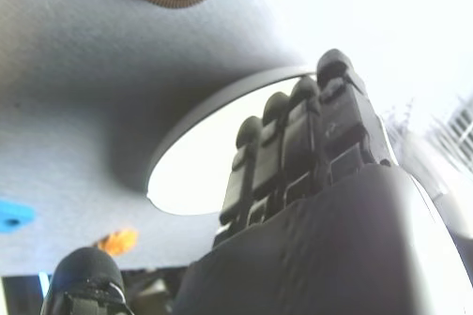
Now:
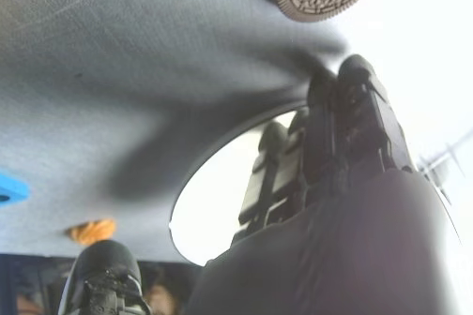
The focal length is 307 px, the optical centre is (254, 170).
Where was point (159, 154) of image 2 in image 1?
[134, 159]
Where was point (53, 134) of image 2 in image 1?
[27, 159]
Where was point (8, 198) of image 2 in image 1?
[18, 221]
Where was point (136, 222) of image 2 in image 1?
[156, 228]
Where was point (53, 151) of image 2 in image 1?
[37, 174]
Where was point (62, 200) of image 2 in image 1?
[72, 217]
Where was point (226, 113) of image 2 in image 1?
[175, 108]
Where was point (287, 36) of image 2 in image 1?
[186, 23]
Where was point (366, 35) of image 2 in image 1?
[271, 0]
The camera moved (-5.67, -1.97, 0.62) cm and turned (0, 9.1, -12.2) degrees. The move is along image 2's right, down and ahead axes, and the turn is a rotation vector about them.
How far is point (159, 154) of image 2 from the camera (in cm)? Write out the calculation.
In image 1: (134, 159)
Lens distortion: small
Without the rotation = (134, 159) rotated by (0, -9.1, 12.2) degrees = (80, 126)
Parallax in x = 80 - 159 = -79 px
Pixels from centre = 80 - 254 = -174 px
Depth = (focal length * move right - pixels from centre * move ahead) / parallax = (307 * (-5.67) - (-174) * 0.62) / (-79) = (-1740.69 - (-107.88)) / (-79) = -1632.81 / (-79) = 20.7 cm
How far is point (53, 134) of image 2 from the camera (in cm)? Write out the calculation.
In image 1: (27, 159)
Lens distortion: small
Without the rotation = (27, 159) rotated by (0, -9.1, 12.2) degrees = (-50, 97)
Parallax in x = -50 - 53 = -103 px
Pixels from centre = -50 - 254 = -304 px
Depth = (focal length * move right - pixels from centre * move ahead) / parallax = (307 * (-5.67) - (-304) * 0.62) / (-103) = (-1740.69 - (-188.48)) / (-103) = -1552.21 / (-103) = 15.1 cm
